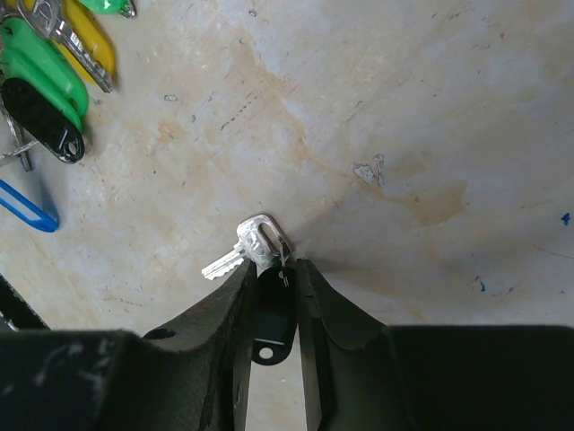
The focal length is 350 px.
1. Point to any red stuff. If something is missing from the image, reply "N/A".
N/A
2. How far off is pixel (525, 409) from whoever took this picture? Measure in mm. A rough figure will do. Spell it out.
thirty millimetres
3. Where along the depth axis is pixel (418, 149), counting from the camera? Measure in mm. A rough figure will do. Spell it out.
one hundred seventeen millimetres
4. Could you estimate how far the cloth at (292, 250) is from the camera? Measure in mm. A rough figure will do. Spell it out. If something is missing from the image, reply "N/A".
N/A
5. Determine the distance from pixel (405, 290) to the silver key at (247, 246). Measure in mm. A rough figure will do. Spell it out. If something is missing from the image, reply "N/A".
sixty-nine millimetres
